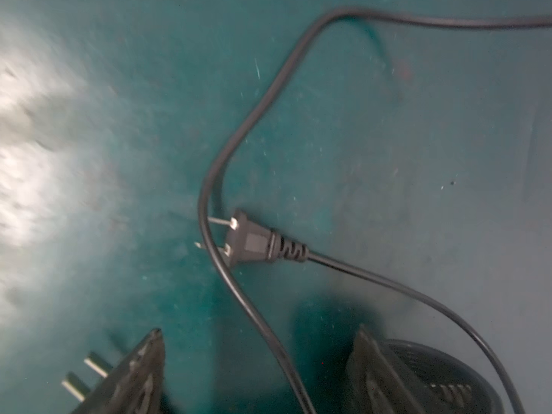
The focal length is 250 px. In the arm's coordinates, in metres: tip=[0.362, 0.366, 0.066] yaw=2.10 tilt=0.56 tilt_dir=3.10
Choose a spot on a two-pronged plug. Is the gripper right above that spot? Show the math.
Two-pronged plug: pixel (253, 242)
Spot straight below the gripper: (228, 295)
Offset right in the image ≈ 0.012 m
Offset up in the image ≈ 0.029 m
Image right, in the arm's axes = (cos(yaw), sin(yaw)) = (cos(2.10), sin(2.10)) = (-0.505, 0.863)
Image up, in the arm's axes = (-sin(yaw), cos(yaw)) = (-0.863, -0.505)
Move = offset right · image right + offset up · image up = 0.012 · (-0.505, 0.863) + 0.029 · (-0.863, -0.505) = (-0.031, -0.004) m
Goal = tip + move = (0.362, 0.366) + (-0.031, -0.004) = (0.331, 0.362) m
Length of the move = √((-0.031)² + (-0.004)²) = 0.031 m
Lined up (within 0.02 m)? 0.031 ≥ 0.02, so no
